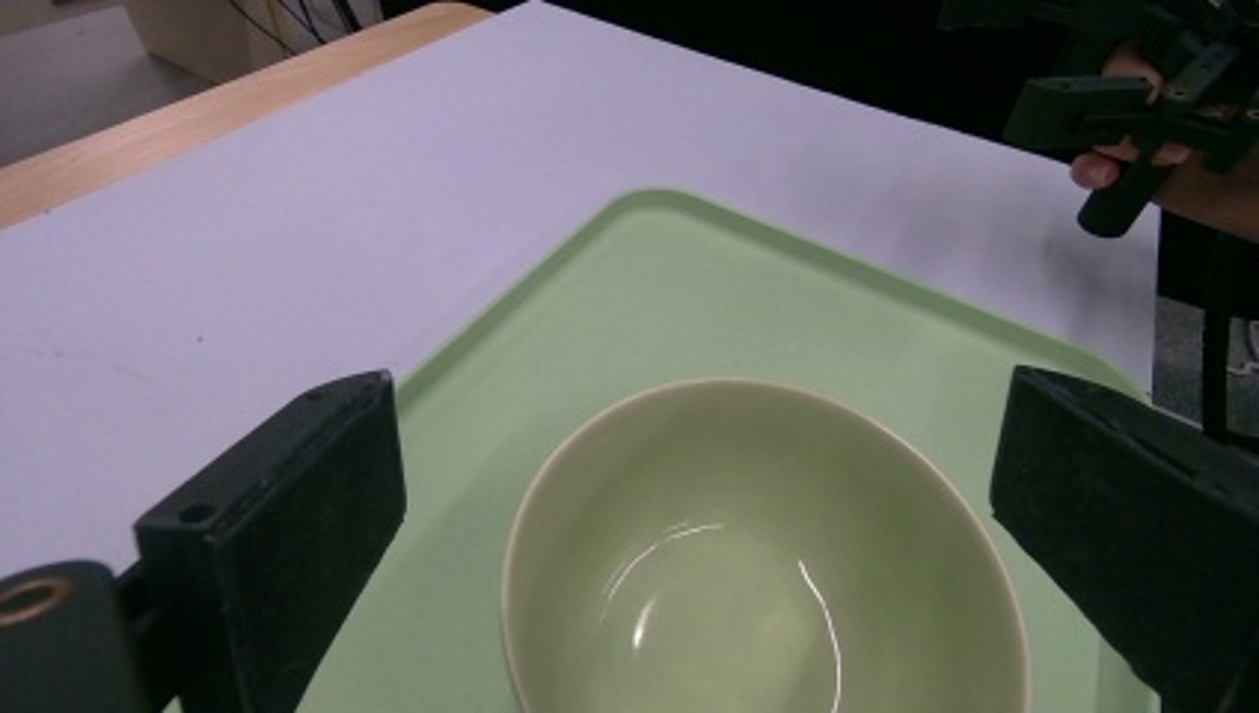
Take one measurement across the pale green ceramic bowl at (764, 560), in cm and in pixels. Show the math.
Physical span ≈ 12.1 cm
Edges: (509, 546), (993, 546)
Span in pixels = 993 - 509 = 484 px
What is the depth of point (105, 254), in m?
0.30
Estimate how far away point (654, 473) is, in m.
0.20
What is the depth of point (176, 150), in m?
0.40
